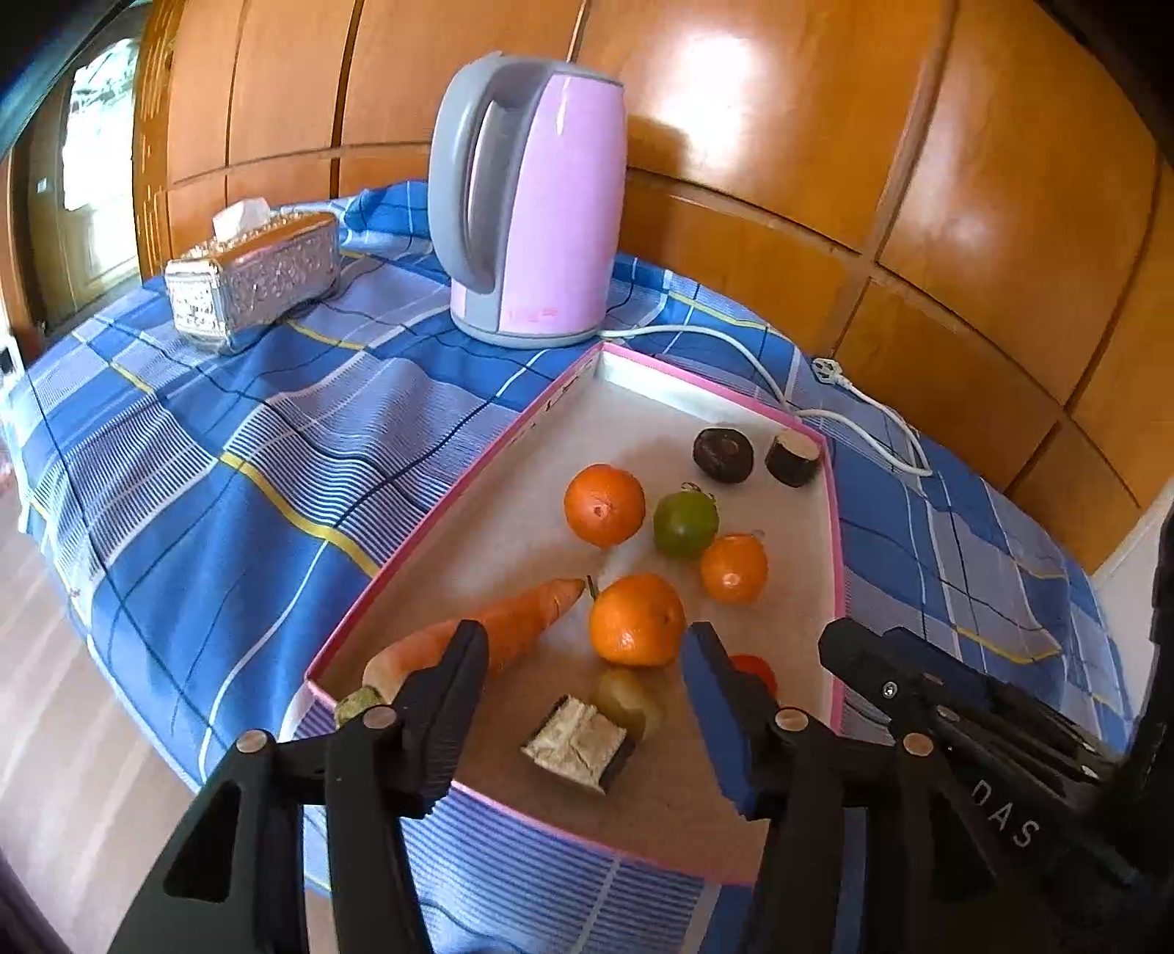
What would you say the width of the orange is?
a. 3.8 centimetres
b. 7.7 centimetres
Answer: a. 3.8 centimetres
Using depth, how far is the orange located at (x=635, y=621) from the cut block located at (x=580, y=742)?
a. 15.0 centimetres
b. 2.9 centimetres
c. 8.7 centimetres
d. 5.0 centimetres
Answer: d. 5.0 centimetres
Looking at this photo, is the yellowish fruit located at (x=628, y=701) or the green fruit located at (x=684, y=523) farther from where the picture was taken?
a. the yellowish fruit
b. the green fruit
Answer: b. the green fruit
